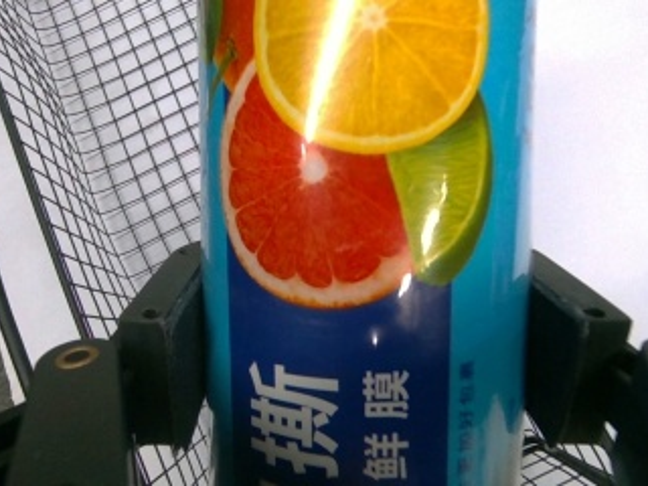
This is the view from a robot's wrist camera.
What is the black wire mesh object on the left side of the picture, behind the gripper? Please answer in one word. Basket
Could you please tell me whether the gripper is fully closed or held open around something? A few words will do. Held open around an object
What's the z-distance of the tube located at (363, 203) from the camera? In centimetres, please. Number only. 6.3
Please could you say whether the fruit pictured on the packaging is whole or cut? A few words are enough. Mostly cut into pieces
